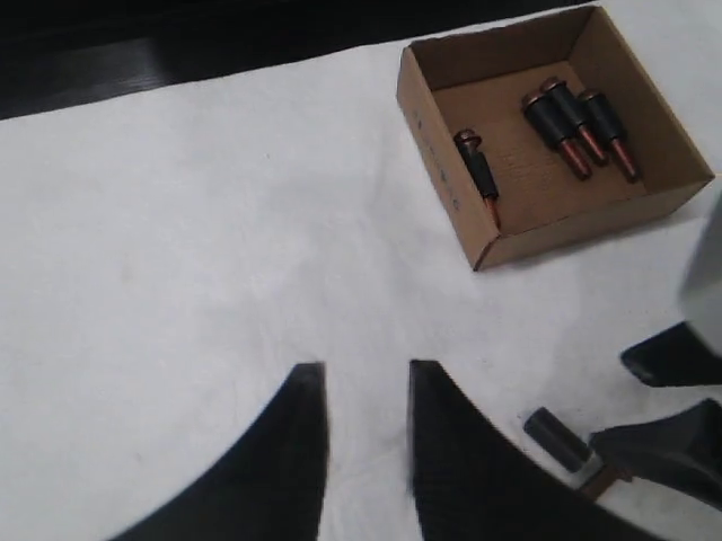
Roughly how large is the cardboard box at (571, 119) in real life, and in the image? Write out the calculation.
Real span ≈ 15.9 cm
Endpoints: (425, 163), (658, 94)
Apparent span = sqrt((658 - 425)^2 + (163 - 94)^2) = 243 px
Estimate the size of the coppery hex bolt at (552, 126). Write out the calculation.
Real span ≈ 7.7 cm
Endpoints: (526, 94), (591, 174)
Apparent span = sqrt((591 - 526)^2 + (174 - 94)^2) = 103 px
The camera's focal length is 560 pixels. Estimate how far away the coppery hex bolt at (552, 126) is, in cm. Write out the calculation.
Depth = focal length * real span / apparent span = 560 * 7.7 / 103 = 41.9 cm
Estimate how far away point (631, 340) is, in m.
0.352
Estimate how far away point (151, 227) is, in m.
0.368
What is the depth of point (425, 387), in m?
0.100
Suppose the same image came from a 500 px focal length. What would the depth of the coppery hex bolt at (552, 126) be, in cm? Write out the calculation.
Depth = focal length * real span / apparent span = 500 * 7.7 / 103 = 37.4 cm
